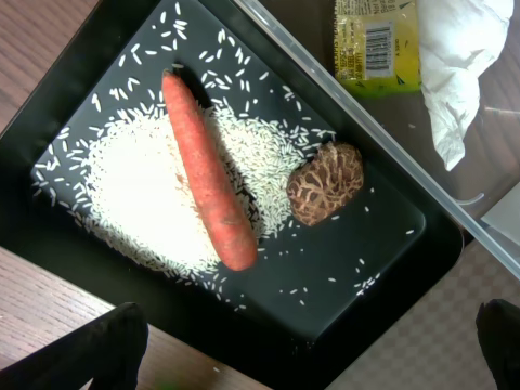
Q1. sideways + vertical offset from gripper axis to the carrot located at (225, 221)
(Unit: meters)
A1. To line the gripper up with the carrot located at (225, 221) in its own frame, it should move 0.056 m to the left and 0.044 m down.

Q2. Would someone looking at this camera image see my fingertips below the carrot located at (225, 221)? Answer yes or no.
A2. Yes.

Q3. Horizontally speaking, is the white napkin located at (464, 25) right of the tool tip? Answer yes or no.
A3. yes

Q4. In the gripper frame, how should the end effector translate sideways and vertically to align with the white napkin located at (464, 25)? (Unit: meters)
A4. Move 0.094 m to the right and 0.072 m up.

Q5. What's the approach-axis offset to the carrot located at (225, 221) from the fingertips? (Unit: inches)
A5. 5.0 in.

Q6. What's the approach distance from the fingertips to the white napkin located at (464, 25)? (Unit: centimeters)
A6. Estimated 17.2 cm.

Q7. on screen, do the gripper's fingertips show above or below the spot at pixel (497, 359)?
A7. The gripper's fingertips appear above the spot at pixel (497, 359) in the 2D image.

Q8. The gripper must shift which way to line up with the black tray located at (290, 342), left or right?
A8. Easy: left.

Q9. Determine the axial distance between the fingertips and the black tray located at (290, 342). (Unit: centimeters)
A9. It's 15.0 cm.

